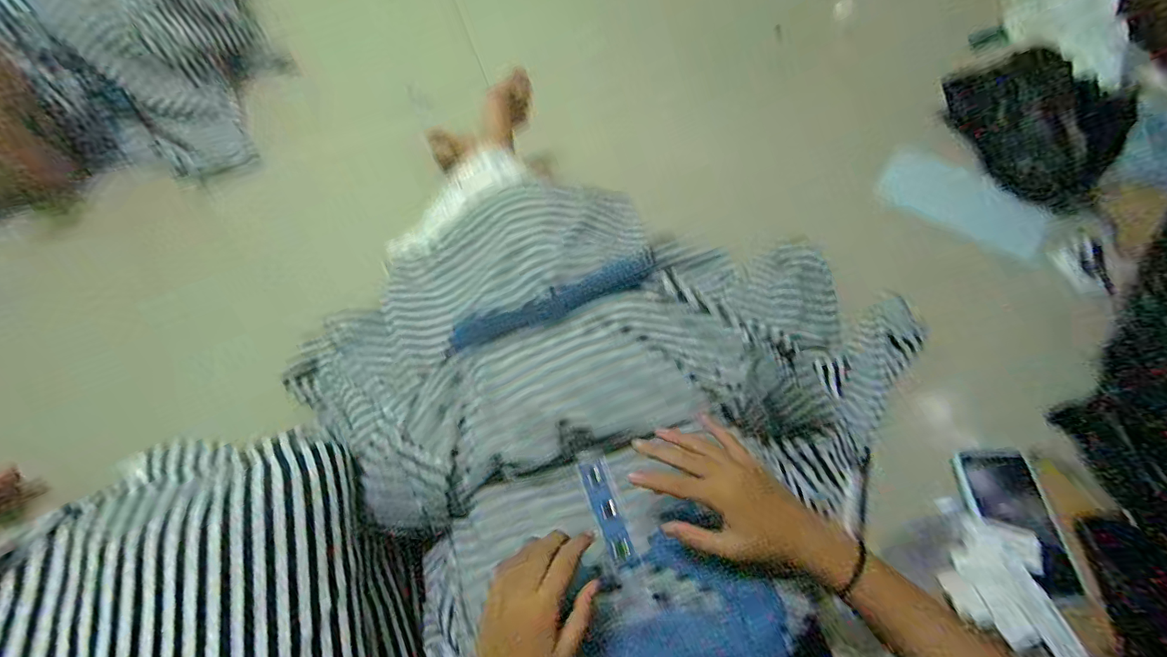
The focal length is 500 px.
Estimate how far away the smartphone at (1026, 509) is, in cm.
53.7
